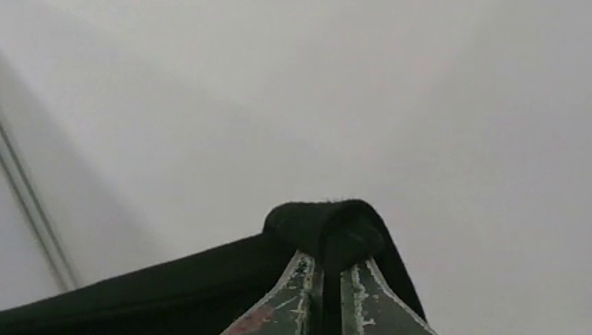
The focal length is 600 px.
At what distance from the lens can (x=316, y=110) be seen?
0.862 metres

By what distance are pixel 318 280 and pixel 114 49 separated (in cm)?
90.9

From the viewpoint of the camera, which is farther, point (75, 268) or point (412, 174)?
point (75, 268)

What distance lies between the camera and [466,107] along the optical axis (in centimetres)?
78.0

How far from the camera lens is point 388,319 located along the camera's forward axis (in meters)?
0.091

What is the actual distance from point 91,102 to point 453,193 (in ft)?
1.966

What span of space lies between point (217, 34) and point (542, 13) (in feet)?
1.458

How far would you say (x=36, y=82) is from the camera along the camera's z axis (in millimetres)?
1034

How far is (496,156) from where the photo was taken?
2.589 ft

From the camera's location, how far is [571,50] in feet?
2.302

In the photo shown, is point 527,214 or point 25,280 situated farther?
point 25,280

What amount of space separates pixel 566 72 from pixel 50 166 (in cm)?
86.3

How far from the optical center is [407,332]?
0.282ft

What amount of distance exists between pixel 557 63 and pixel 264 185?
465 mm

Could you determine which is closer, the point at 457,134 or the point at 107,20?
the point at 457,134

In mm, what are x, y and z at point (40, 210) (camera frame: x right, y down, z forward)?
(-462, 79, 1141)

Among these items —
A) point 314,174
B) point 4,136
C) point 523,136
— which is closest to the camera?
point 523,136

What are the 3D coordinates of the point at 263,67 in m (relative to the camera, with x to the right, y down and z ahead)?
(-0.044, -0.143, 0.868)

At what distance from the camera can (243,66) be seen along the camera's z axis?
34.57 inches

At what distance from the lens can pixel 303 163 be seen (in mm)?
904

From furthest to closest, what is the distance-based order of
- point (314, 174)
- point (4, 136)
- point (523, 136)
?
point (4, 136)
point (314, 174)
point (523, 136)

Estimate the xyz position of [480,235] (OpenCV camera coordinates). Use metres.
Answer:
(0.265, 0.098, 0.842)

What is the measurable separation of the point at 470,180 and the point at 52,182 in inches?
29.05
